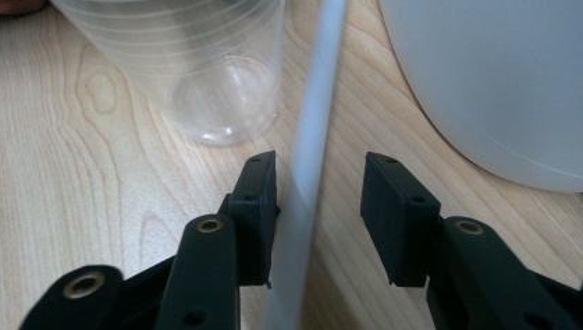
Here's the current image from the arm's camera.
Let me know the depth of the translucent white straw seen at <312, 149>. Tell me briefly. The distance between the lens and the translucent white straw seen at <312, 149> is 12.0 cm.
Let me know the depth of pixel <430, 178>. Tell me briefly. The distance between the lens and pixel <430, 178> is 11.7 cm.
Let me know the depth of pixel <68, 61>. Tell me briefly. The distance between the lens and pixel <68, 61> is 14.5 cm.
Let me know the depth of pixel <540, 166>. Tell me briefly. The distance between the lens and pixel <540, 166> is 9.6 cm.
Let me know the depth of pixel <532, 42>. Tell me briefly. The distance between the lens and pixel <532, 42> is 7.2 cm.
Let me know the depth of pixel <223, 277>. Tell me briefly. The distance between the lens and pixel <223, 277> is 5.5 cm.
